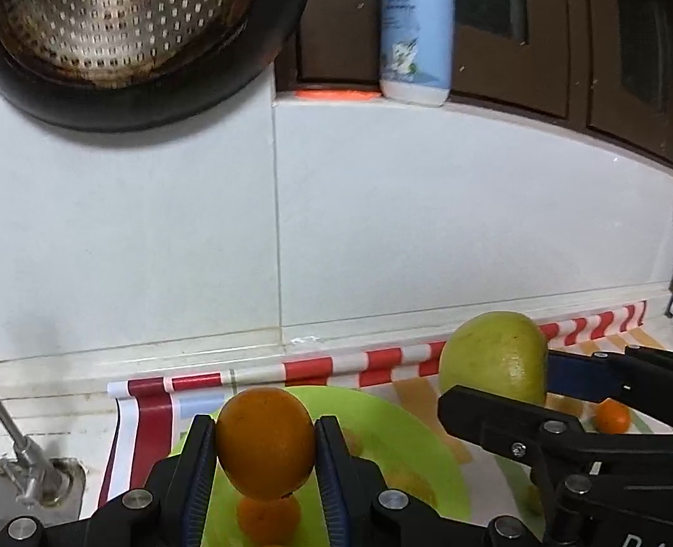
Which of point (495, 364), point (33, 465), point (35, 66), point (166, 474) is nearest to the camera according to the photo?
point (166, 474)

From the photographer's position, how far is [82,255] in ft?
0.82

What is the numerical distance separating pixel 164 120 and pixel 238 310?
0.538 feet

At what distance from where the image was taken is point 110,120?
20.3 centimetres

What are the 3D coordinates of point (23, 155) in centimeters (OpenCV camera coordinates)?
(-21.3, -9.5, 20.2)

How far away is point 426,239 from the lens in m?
0.34

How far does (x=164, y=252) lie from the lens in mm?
273

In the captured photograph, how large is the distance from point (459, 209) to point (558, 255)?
0.17 meters

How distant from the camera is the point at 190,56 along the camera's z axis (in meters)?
0.19

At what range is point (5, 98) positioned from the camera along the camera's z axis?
178 mm

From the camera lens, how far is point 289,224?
0.967 feet

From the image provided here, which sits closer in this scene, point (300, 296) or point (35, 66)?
point (35, 66)

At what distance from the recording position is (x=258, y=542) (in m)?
0.19

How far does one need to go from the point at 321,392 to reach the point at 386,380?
0.248ft

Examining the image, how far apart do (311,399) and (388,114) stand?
23.7 centimetres

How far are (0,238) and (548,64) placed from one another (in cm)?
57.8

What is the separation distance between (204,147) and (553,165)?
1.071 ft

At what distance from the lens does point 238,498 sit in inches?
9.18

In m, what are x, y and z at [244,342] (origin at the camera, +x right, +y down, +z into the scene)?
(-0.079, 0.059, 0.327)

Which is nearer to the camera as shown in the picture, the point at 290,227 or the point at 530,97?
the point at 290,227

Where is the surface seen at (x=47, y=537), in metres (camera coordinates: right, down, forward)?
(-0.058, 0.054, 0.050)

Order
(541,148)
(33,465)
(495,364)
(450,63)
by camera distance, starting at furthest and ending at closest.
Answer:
(541,148)
(450,63)
(33,465)
(495,364)

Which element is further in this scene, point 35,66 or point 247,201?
point 247,201
